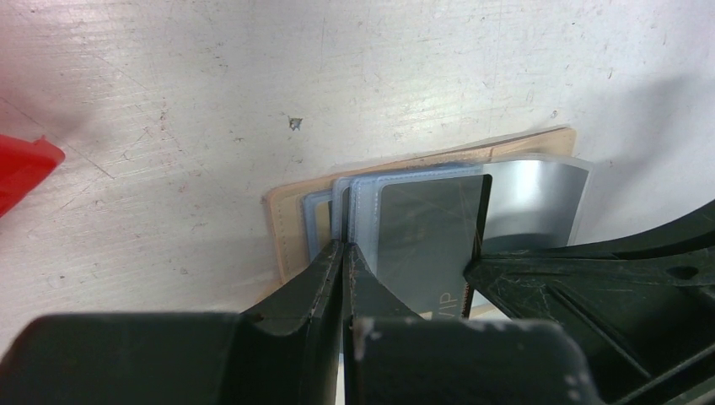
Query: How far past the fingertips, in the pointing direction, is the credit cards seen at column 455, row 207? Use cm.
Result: Approx. 2.8 centimetres.
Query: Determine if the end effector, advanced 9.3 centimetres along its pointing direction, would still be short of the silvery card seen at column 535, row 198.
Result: No.
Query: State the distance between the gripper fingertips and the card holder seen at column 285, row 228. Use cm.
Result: About 2.5 centimetres from the card holder seen at column 285, row 228.
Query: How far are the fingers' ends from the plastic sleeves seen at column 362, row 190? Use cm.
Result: That's about 2.5 centimetres.
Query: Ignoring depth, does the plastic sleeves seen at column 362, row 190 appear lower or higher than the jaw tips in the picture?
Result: In the picture, the plastic sleeves seen at column 362, row 190 appears higher than the jaw tips.
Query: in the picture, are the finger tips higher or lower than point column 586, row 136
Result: The finger tips are lower in the picture.
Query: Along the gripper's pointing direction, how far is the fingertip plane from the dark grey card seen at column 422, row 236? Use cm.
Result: 1.6 centimetres in the pointing direction.
